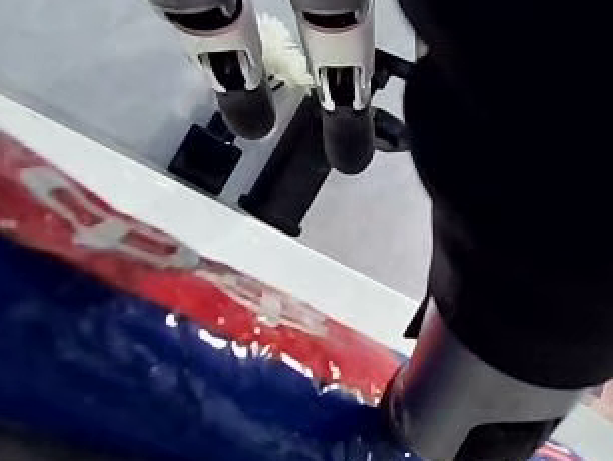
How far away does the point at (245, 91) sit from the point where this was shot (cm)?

17.5 centimeters

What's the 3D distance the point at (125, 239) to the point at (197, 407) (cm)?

2.5 centimeters

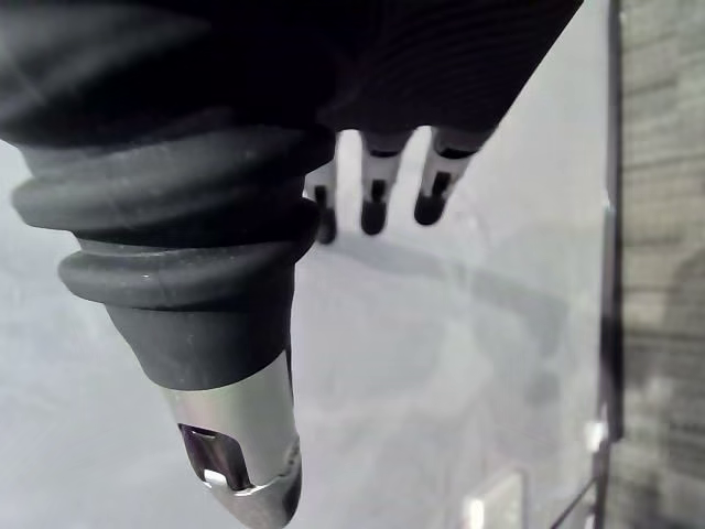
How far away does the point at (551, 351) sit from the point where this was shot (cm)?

47.9 centimeters

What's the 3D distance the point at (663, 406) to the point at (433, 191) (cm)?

60.1 centimeters

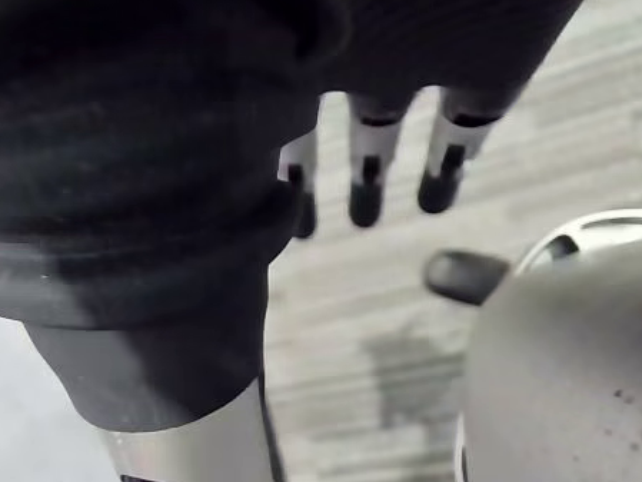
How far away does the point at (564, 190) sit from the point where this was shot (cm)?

57.1 centimeters

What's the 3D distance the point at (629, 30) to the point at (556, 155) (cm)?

18.7 centimeters

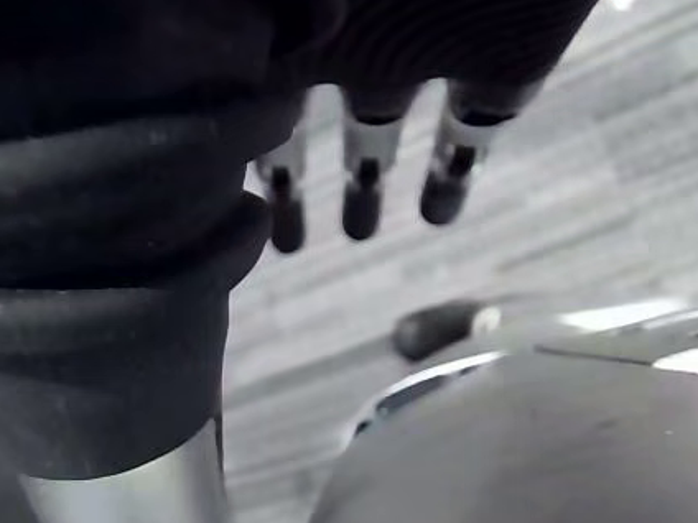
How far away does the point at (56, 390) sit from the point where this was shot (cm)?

5.4 centimeters

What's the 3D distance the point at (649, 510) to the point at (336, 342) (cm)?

51.8 centimeters

